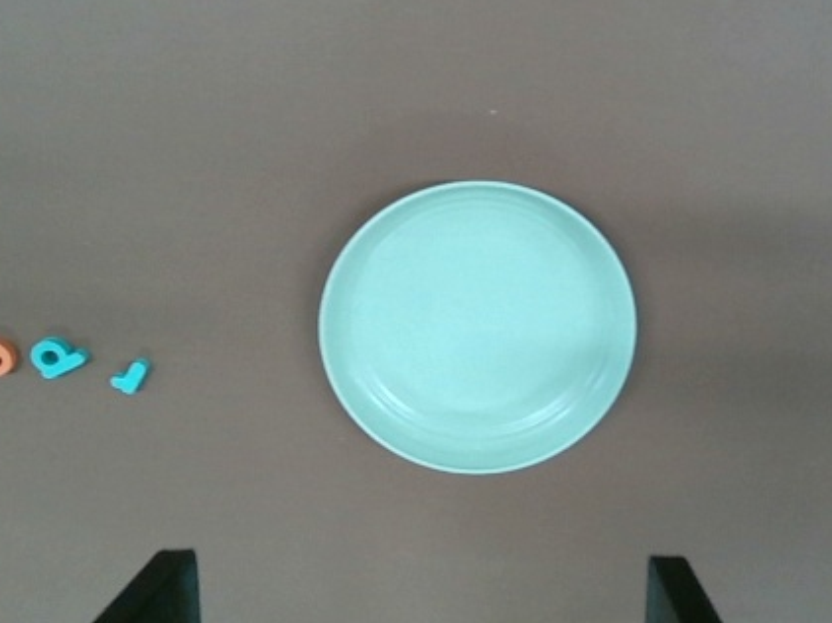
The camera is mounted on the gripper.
Estimate the blue plate's real width, not how big it looks in the image. Answer in a sentence.
The estimated width of the blue plate is 20cm.

What is the distance between the camera and the blue plate? Answer in a sentence.
Relative to the camera, the blue plate sits at a depth of 50cm.

